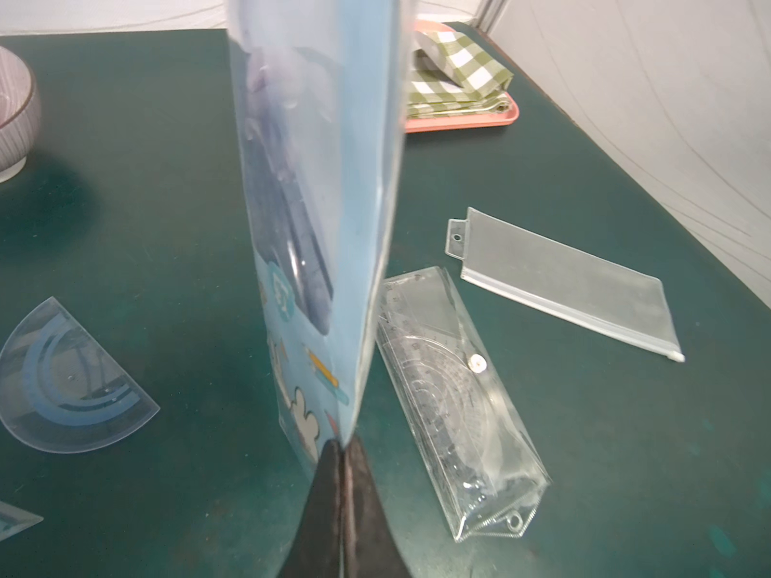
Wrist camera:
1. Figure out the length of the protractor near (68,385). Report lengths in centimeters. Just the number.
9.2
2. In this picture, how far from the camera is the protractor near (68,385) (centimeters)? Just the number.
19.7
